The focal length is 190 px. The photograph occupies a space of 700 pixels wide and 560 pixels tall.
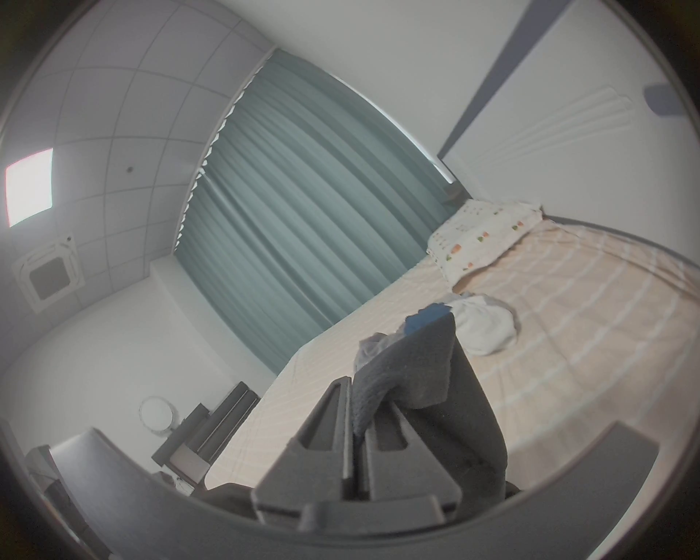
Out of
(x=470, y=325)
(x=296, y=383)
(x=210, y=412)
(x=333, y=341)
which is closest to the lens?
(x=470, y=325)

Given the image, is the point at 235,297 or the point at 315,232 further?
the point at 235,297

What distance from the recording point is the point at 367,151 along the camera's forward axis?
1.336 meters

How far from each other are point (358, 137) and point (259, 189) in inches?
42.31

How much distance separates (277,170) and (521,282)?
1.942 metres

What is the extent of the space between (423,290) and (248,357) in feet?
9.406

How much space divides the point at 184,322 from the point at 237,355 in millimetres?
981

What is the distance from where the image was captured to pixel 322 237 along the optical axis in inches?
66.97

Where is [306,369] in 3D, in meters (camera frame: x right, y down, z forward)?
(-0.285, 0.590, 1.172)

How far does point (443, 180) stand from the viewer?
4.177 ft

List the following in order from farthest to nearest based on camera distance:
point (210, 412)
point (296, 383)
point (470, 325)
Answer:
1. point (210, 412)
2. point (296, 383)
3. point (470, 325)

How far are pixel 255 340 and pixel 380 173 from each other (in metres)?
2.676

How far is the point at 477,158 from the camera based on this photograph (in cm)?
58.5

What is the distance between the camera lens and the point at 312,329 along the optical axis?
2.142 m

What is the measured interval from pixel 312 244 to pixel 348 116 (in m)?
1.177

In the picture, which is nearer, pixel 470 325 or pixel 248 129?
pixel 470 325

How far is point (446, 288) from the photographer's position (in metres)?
0.680

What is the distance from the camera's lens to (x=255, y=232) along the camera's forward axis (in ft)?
6.177

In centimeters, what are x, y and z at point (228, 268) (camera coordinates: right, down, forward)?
(-157.5, -15.4, 220.3)

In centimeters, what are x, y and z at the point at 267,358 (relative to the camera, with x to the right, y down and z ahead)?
(-126.8, 120.9, 264.5)

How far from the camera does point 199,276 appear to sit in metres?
2.466

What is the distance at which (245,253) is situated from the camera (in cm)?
203.7

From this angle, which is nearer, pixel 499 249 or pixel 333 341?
pixel 499 249
